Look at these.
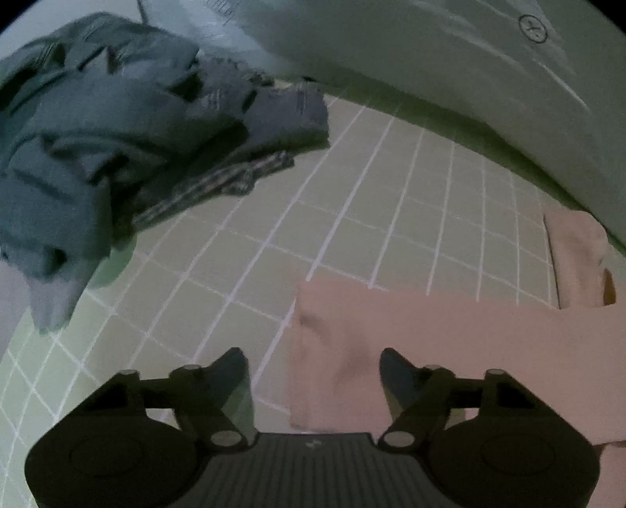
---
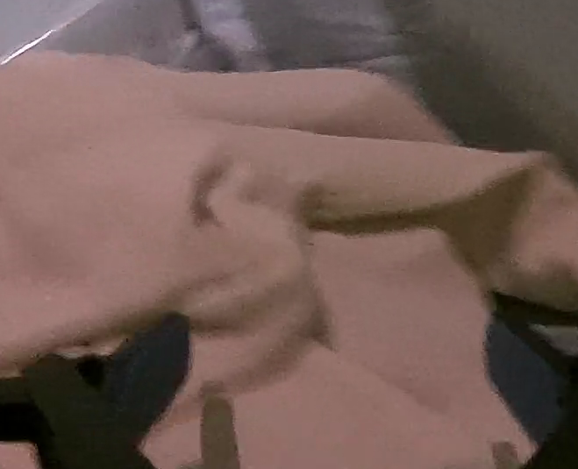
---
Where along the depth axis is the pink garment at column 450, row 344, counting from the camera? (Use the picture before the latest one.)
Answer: 15.8 centimeters.
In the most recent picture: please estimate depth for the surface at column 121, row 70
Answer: 23.2 centimeters.
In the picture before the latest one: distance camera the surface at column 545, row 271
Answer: 19.4 centimeters.
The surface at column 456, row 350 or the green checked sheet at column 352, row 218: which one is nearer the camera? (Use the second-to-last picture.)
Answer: The surface at column 456, row 350.
